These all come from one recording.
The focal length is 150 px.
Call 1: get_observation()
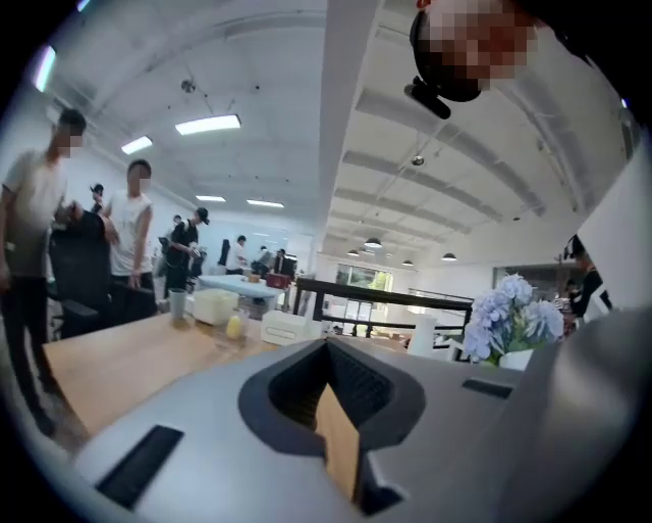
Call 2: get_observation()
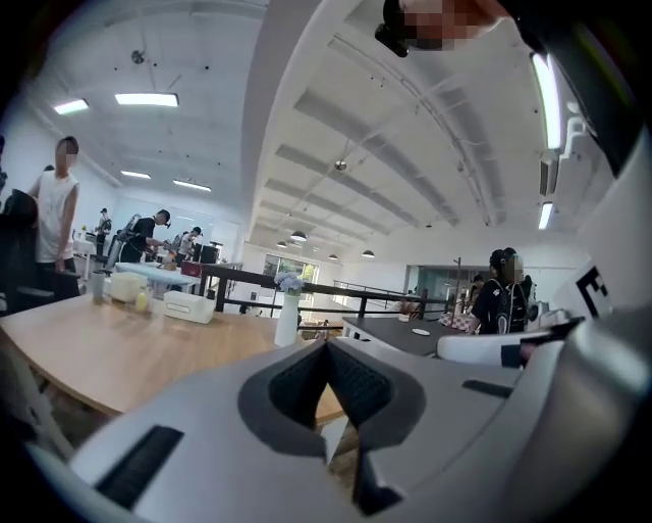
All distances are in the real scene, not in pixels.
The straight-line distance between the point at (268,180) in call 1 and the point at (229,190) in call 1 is 198 cm.
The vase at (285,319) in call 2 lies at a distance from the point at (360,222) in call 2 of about 577 cm.
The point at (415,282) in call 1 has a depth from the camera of 613 cm.
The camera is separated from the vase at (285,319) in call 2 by 67 cm.
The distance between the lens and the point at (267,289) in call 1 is 177 cm.
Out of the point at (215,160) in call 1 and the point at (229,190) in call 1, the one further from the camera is the point at (229,190) in call 1.
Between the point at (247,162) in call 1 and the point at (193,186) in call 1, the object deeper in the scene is the point at (193,186) in call 1.
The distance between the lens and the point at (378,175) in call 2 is 348 cm.
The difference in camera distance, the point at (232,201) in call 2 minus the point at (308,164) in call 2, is 144 cm.
